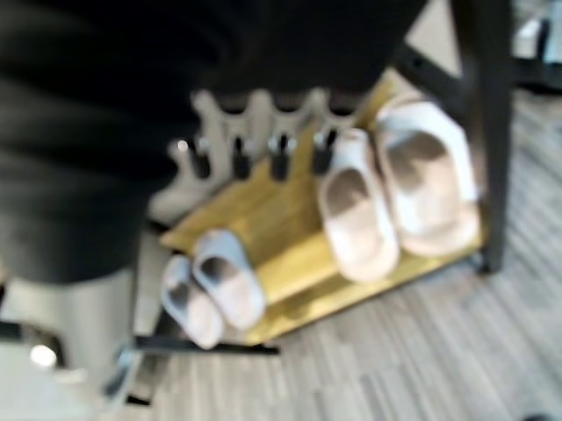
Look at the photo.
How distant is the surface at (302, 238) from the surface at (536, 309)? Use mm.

410 mm.

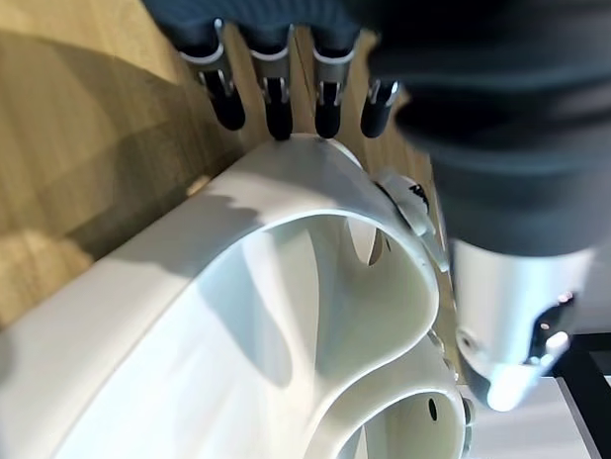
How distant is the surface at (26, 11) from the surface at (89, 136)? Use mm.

47 mm.

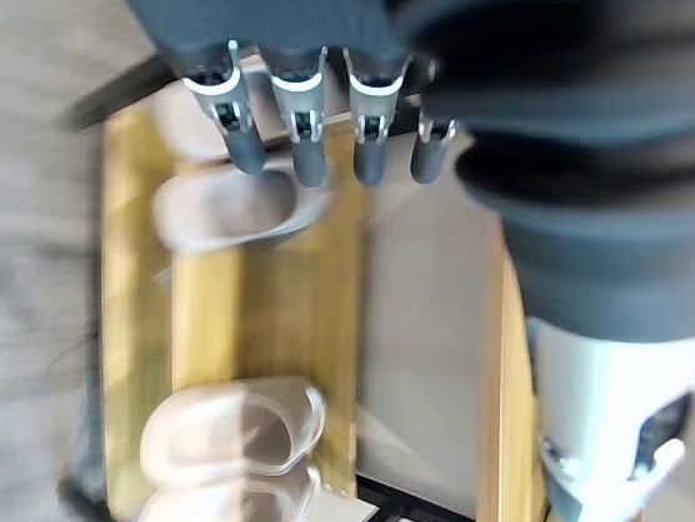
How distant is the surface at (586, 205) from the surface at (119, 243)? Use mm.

599 mm.

